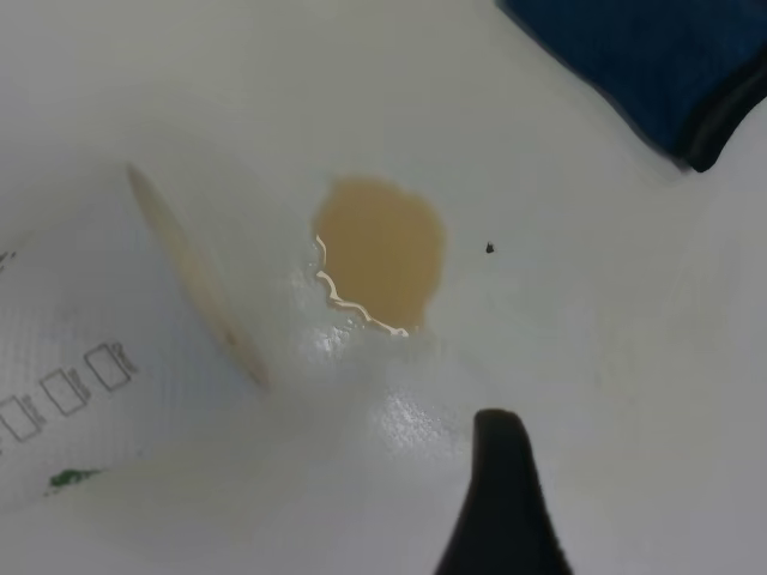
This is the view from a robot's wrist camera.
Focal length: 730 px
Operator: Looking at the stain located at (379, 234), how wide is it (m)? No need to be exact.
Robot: 0.06 metres
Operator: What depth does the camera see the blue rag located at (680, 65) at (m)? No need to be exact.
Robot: 0.35 metres
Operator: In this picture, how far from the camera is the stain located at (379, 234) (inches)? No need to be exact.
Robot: 12 inches
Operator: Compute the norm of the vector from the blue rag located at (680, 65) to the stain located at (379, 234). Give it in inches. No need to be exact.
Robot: 7 inches
